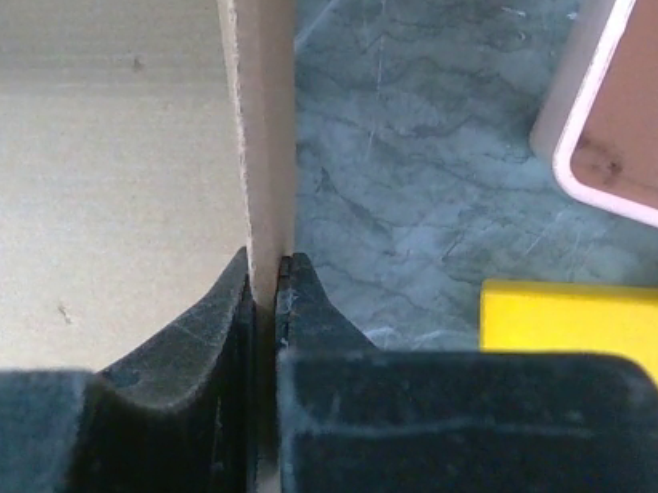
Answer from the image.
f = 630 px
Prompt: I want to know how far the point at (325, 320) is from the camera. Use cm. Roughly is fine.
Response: The depth is 10 cm.

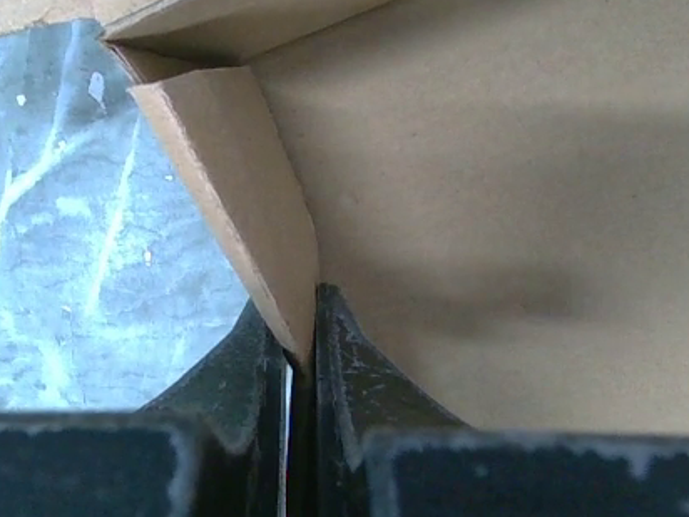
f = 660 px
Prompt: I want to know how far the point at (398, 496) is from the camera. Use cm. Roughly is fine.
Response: The depth is 3 cm.

